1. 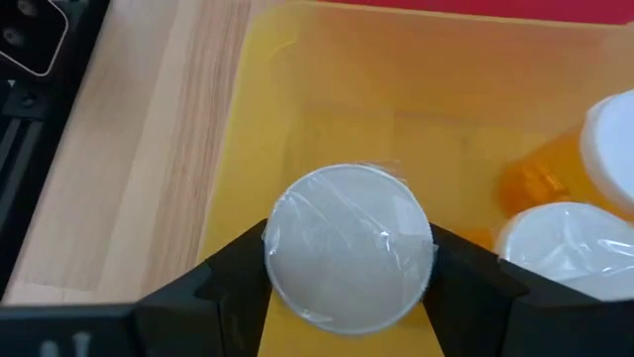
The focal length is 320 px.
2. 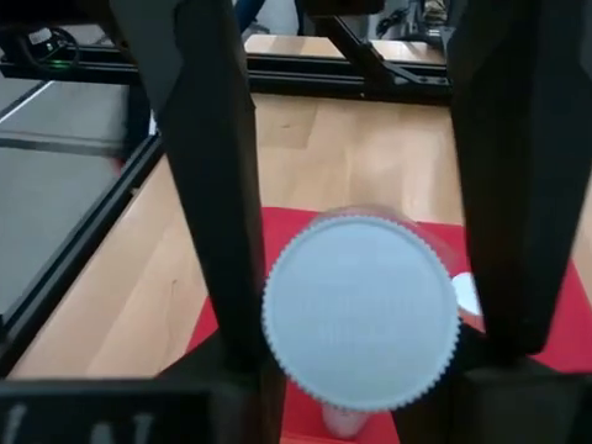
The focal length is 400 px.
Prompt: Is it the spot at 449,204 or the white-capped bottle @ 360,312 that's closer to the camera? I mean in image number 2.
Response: white-capped bottle @ 360,312

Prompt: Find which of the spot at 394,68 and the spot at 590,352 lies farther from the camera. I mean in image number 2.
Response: spot at 394,68

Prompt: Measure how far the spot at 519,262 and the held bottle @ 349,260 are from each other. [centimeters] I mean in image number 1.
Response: 5.0

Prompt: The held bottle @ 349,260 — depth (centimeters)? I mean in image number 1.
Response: 8.4

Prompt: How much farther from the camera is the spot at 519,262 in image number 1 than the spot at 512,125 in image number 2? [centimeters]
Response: 2.5

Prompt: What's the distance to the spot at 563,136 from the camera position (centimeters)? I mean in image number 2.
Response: 5.8

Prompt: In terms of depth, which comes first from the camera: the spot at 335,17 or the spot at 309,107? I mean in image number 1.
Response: spot at 335,17

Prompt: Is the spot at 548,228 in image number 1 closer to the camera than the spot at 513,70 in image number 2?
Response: Nope.

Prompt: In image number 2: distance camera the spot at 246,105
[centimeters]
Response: 6.3

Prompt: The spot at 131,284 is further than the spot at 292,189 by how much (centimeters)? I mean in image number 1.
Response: 6.9

